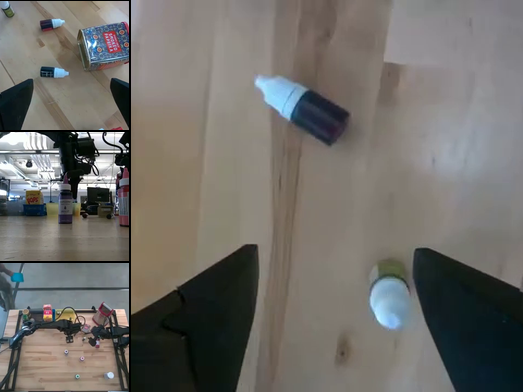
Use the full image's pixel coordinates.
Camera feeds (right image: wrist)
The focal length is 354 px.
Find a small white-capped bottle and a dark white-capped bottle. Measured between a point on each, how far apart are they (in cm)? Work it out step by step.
Small white-capped bottle: pixel (386, 296), depth ≈ 15.1 cm
Dark white-capped bottle: pixel (304, 107), depth ≈ 16.5 cm
Difference in the image plane ≈ 9.2 cm
Depth difference = 16.5 - 15.1 = 1.4 cm
Distance = sqrt(difference in the image plane^2 + depth difference^2) = sqrt(9.2^2 + 1.4^2) = 9.3 cm
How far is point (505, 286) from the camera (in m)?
0.077
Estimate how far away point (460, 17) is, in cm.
16.2
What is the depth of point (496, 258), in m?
0.174
